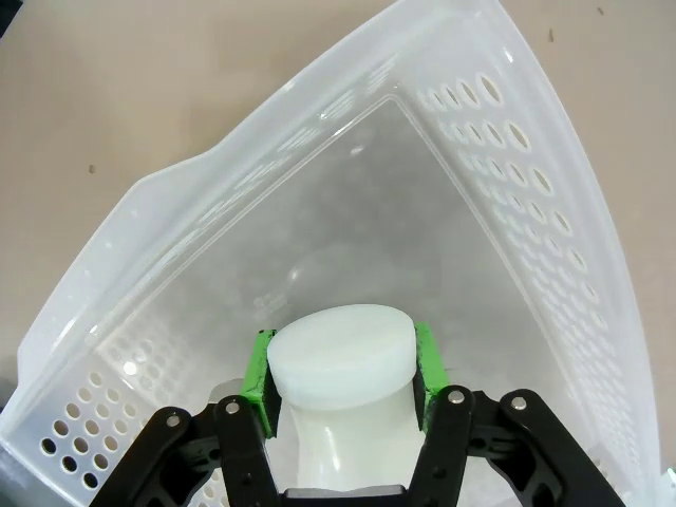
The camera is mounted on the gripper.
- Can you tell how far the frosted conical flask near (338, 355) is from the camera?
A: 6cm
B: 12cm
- B
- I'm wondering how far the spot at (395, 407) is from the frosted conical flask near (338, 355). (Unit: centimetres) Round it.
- 3cm.
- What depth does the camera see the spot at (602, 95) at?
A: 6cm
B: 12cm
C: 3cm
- B
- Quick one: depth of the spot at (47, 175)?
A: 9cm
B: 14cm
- B
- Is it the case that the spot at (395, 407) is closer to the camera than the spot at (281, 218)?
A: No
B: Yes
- B
